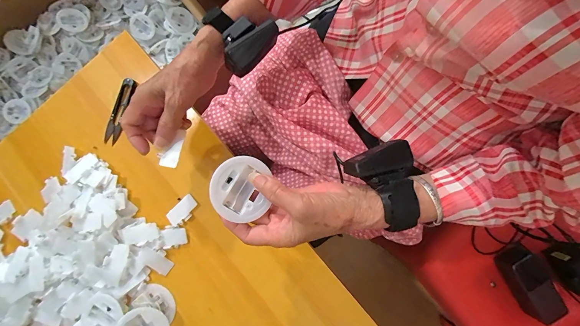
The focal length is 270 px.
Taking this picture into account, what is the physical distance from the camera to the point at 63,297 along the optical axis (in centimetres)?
38.1

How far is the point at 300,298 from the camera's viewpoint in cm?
38.1

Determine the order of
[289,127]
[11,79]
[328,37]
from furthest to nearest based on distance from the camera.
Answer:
[11,79], [328,37], [289,127]

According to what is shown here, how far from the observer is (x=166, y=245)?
38.9cm

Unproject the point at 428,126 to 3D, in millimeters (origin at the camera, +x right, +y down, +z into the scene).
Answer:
(168, -44, 326)

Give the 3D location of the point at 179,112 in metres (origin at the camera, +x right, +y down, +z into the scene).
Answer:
(-0.123, -0.056, 0.301)

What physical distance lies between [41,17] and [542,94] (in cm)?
102.8

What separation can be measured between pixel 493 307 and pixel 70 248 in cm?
79.3

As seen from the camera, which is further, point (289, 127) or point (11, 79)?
point (11, 79)

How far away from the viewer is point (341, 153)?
35.8cm

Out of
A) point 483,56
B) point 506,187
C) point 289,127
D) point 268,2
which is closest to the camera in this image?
point 483,56

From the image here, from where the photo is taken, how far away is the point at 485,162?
0.905 ft

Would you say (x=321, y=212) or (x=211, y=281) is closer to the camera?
(x=321, y=212)

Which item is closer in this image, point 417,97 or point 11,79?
point 417,97

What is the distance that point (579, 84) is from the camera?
0.486ft

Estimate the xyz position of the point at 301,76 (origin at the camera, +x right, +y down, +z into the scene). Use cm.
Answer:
(1.6, -11.7, 36.3)

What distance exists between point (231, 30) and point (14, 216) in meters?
0.444

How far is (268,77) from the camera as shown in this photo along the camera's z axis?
38.2 cm

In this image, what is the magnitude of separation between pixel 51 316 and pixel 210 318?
0.735 ft

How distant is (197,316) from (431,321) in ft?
2.704

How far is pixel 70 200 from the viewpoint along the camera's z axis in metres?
0.396

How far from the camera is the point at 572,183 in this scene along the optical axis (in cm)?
19.9

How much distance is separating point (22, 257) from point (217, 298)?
28.7 centimetres
